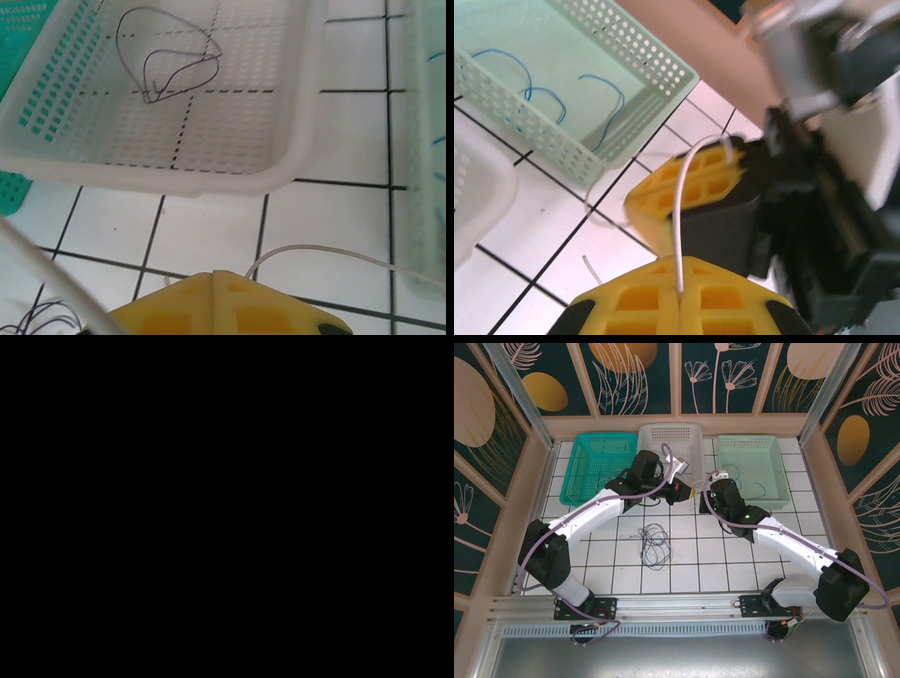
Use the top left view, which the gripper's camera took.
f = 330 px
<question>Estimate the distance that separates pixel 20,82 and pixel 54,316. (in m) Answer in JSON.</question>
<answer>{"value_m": 0.215}</answer>
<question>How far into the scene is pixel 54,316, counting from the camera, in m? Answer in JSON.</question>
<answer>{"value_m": 0.290}</answer>
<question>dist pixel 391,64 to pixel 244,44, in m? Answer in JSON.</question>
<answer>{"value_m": 0.156}</answer>
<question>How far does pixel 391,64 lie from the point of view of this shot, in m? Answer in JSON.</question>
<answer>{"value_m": 0.333}</answer>
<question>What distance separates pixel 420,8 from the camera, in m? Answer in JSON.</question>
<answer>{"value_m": 0.253}</answer>
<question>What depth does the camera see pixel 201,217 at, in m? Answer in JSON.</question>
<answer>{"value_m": 0.303}</answer>
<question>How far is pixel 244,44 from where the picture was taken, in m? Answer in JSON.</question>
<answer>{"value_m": 0.387}</answer>
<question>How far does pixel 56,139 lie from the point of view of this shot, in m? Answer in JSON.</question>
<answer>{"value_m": 0.316}</answer>
